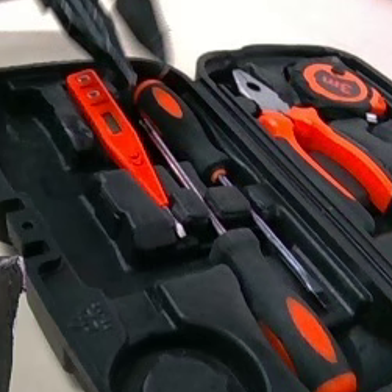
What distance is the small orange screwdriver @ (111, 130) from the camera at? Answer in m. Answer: About 0.326 meters from the camera.
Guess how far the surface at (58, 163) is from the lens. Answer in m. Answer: The camera is 0.322 meters from the surface at (58, 163).
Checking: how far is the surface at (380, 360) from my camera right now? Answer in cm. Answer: Its depth is about 25.9 centimeters.
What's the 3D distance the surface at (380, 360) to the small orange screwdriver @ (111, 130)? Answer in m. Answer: Looks like 0.174 meters.
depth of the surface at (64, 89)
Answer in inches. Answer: Maybe 13.7 inches.
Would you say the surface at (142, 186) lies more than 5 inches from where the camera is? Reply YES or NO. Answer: YES.
